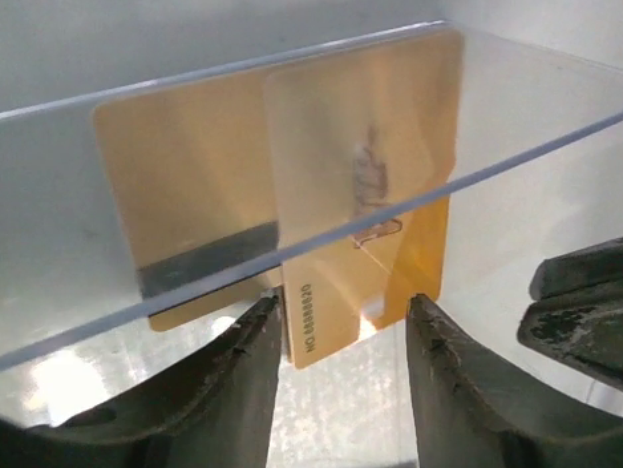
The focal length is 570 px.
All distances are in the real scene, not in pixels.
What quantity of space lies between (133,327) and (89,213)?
3.3cm

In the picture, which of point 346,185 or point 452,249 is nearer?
point 346,185

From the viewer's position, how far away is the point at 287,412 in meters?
0.187

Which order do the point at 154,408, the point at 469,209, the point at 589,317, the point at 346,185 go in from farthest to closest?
the point at 469,209 → the point at 346,185 → the point at 589,317 → the point at 154,408

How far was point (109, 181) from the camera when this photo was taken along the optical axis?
118 millimetres

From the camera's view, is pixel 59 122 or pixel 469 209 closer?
pixel 59 122

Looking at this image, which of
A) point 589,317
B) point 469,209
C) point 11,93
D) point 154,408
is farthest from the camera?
point 469,209

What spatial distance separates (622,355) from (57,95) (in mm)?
129

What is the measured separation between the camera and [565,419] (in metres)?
0.068

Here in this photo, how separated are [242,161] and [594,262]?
8.7 cm

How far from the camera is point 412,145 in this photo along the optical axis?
0.149 metres

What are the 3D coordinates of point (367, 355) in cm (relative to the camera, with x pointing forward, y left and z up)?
(19.5, -1.9, -4.1)

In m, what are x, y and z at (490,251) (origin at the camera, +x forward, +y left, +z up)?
(0.203, -0.065, -0.006)

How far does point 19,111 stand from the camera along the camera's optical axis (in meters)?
0.104

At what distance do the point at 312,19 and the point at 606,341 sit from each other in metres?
0.097

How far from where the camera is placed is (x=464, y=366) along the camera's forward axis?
0.093 m

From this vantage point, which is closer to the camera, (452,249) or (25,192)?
(25,192)

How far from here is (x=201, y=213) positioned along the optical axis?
0.131m

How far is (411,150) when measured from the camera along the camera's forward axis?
0.149m

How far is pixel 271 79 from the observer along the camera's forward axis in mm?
124

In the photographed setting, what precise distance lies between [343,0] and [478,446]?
0.320 feet

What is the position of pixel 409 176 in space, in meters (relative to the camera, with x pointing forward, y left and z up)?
(0.153, -0.027, 0.016)

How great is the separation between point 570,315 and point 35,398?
0.124 m
